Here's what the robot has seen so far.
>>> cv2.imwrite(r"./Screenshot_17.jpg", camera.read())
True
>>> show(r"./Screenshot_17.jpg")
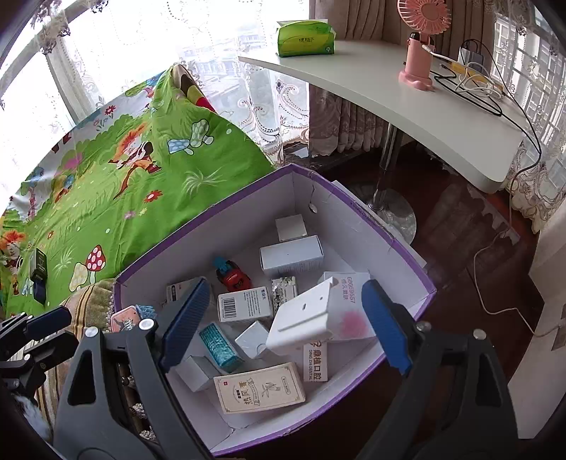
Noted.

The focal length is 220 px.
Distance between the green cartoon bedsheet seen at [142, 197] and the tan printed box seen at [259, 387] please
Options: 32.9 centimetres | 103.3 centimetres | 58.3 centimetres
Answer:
32.9 centimetres
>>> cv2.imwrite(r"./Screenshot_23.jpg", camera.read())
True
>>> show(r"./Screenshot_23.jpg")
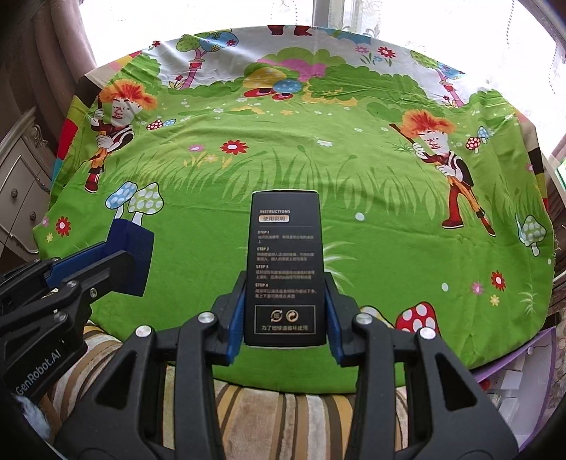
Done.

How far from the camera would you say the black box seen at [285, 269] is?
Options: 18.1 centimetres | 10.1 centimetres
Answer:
10.1 centimetres
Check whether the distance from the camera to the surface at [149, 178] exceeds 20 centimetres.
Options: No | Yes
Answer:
Yes
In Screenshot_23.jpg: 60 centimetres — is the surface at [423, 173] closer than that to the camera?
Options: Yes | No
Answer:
Yes
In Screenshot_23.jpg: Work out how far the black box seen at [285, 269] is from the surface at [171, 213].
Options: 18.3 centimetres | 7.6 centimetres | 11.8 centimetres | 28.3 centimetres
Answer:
18.3 centimetres
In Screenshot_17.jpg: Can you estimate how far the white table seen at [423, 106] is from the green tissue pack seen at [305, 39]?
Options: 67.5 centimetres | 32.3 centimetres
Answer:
32.3 centimetres
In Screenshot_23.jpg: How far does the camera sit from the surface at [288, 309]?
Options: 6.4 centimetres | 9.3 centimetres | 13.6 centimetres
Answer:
9.3 centimetres
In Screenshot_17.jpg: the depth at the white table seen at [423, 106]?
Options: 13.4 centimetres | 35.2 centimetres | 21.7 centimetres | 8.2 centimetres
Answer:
21.7 centimetres
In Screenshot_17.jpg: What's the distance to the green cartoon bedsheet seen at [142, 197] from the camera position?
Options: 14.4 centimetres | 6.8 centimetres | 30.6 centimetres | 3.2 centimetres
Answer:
30.6 centimetres
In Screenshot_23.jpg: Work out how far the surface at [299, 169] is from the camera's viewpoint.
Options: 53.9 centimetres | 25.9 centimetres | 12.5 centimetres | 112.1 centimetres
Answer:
25.9 centimetres
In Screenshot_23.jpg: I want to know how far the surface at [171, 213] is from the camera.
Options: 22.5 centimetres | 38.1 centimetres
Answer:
22.5 centimetres
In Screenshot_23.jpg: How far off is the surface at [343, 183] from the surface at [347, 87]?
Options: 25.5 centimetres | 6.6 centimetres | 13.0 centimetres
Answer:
25.5 centimetres
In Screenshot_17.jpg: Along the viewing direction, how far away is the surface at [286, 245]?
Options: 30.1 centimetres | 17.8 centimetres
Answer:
30.1 centimetres
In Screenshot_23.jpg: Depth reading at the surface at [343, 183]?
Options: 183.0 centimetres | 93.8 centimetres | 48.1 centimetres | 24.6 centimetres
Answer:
24.6 centimetres
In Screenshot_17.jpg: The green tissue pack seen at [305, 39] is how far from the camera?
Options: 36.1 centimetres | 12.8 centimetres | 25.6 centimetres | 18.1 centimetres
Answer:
36.1 centimetres
